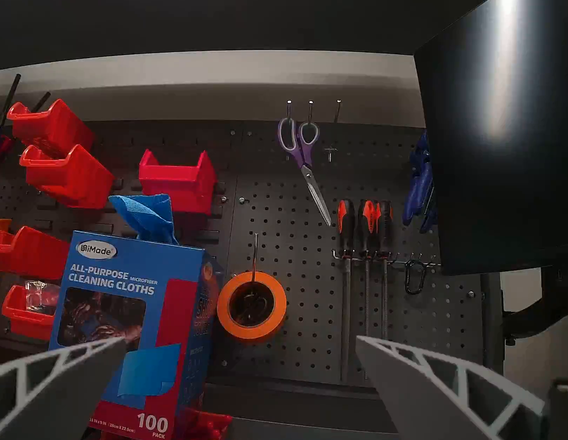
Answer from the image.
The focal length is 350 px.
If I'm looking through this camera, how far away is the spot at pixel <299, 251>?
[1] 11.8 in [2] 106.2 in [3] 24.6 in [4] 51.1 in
[3] 24.6 in
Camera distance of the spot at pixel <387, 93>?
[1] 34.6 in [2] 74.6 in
[1] 34.6 in
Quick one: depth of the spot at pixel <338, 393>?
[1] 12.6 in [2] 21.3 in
[2] 21.3 in
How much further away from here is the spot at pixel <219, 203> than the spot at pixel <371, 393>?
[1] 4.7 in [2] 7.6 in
[1] 4.7 in
